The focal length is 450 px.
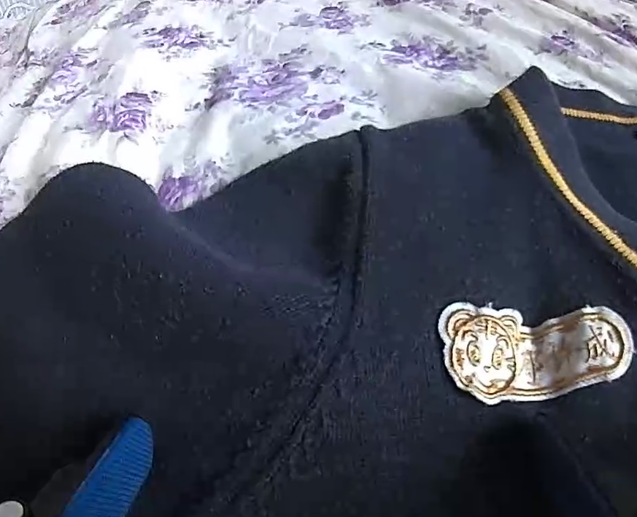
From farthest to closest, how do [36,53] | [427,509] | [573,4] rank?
[36,53]
[573,4]
[427,509]

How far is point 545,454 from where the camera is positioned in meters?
0.084

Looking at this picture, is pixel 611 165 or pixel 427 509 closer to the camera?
pixel 427 509

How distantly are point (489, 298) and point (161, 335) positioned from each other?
0.086 m

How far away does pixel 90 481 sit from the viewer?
0.241ft

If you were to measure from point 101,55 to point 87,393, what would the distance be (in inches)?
9.77

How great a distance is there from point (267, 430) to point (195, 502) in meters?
0.025

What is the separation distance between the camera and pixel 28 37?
1.127ft

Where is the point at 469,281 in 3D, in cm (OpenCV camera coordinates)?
(4.1, 0.6, 11.8)

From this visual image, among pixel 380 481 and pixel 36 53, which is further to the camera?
pixel 36 53

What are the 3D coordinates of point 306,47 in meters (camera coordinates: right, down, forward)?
(-0.008, -0.125, 0.245)

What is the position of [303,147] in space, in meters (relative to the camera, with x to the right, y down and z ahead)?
(-0.005, -0.040, 0.158)

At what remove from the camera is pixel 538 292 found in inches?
4.52

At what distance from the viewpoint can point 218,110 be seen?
0.682ft

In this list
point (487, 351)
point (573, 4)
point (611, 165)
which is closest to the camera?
point (487, 351)

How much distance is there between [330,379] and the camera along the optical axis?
0.104 metres

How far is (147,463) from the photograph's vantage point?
9.4 cm

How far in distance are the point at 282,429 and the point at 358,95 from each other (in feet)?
0.534

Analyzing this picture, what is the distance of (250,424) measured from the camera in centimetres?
9.9

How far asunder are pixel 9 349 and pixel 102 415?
1.30 inches

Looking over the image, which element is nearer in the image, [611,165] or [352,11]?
[611,165]

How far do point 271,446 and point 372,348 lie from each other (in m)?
0.034

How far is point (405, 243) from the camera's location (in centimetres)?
12.5
